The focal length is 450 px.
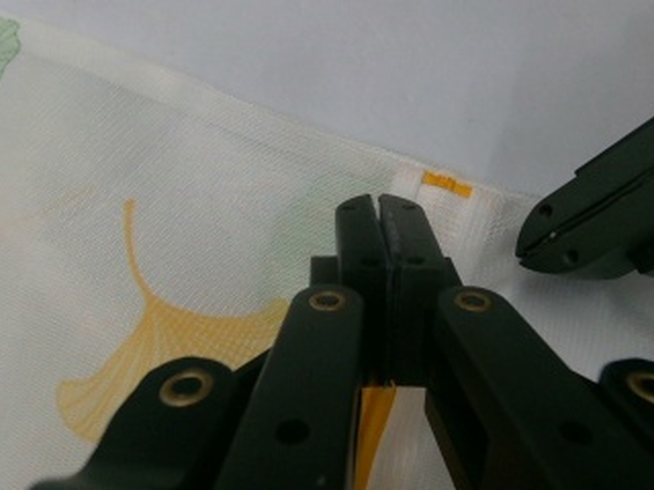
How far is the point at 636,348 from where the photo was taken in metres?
0.099

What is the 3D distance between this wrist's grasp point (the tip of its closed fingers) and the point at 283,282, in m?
0.025

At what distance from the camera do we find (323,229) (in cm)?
11.7

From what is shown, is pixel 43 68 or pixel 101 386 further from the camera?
pixel 43 68

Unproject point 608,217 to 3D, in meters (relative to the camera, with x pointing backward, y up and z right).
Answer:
(-0.085, 0.005, 0.055)

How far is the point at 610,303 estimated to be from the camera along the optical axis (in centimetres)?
10.2

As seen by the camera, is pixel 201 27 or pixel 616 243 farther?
pixel 201 27

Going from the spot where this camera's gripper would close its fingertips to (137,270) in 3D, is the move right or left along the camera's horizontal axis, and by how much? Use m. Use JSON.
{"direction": "left", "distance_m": 0.059}

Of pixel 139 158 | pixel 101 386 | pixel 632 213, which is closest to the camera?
pixel 632 213

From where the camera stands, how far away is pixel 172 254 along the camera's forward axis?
0.118 m

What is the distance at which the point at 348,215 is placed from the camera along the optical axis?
3.38 inches

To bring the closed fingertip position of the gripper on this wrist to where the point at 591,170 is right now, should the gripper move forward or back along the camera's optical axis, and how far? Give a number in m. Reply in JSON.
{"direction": "back", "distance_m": 0.019}

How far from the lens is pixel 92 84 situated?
0.466 ft

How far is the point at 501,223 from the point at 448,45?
0.061 metres

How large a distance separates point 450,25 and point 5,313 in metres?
0.151

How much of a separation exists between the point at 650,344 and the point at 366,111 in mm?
93

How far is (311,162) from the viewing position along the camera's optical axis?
0.124 meters

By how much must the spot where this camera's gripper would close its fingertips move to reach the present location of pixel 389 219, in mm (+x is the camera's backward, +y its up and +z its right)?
(24, 0, 3)

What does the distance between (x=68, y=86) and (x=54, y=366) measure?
0.087 meters

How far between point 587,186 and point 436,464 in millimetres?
67

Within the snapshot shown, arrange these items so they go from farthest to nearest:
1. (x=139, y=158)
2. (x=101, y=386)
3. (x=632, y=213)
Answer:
(x=139, y=158) > (x=101, y=386) > (x=632, y=213)

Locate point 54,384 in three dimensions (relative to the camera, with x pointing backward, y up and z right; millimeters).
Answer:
(-109, -34, -66)

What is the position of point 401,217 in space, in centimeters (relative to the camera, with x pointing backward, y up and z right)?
(-8.4, 0.5, 1.4)

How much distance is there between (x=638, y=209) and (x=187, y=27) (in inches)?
5.51

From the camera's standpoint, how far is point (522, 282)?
10.7 centimetres

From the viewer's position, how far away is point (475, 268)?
0.358 feet

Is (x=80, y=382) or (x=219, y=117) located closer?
(x=80, y=382)
